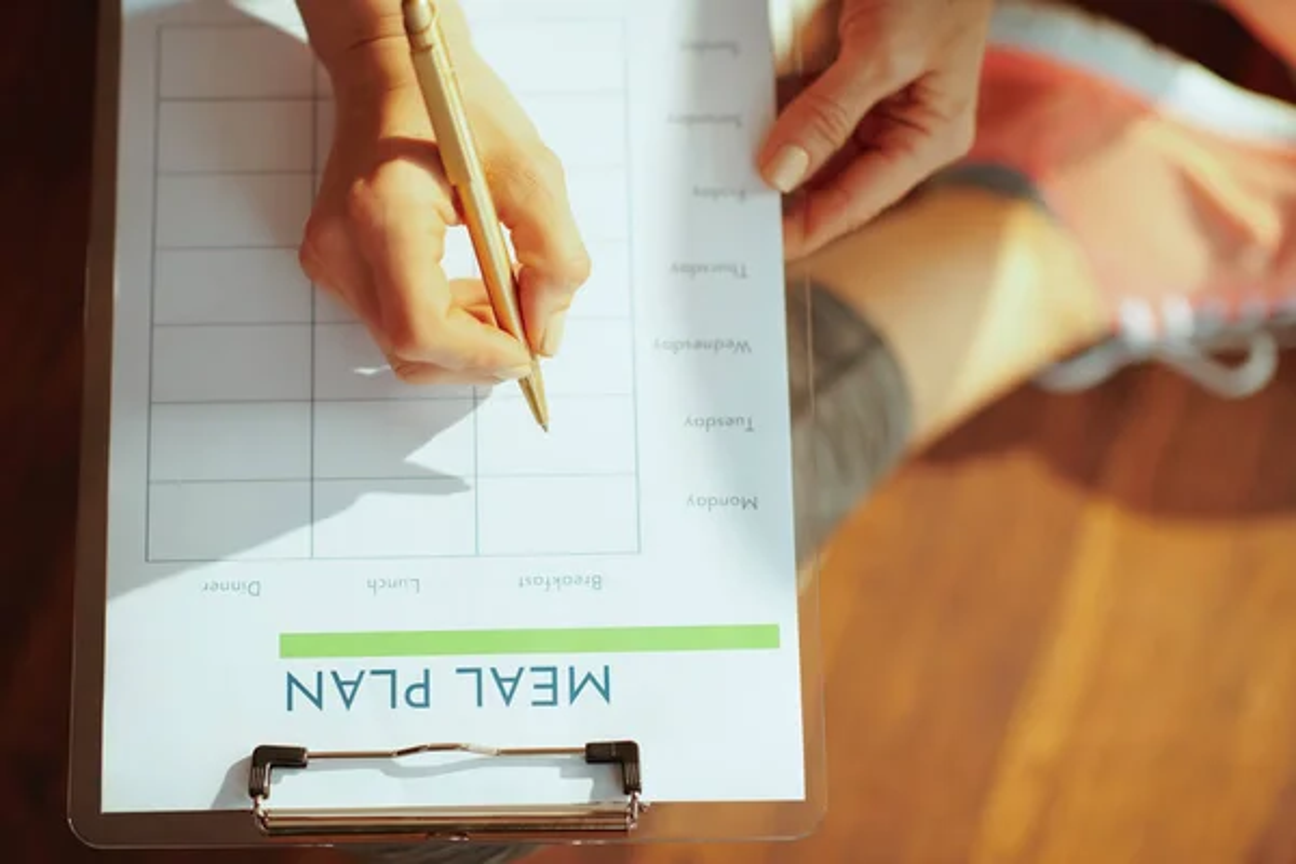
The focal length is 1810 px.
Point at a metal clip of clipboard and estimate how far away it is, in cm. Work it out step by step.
Position in the image: (448, 815)
Edge pixels: (253, 798), (638, 798)
Size in the image = 638 - 253 = 385 px
True size: about 11.6 cm
Distance from the camera = focal length * true size / size in the image = 1810 * 11.6 / 385 = 54.5 cm
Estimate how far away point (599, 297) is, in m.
0.576
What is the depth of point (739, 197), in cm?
58.2
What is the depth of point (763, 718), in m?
0.555
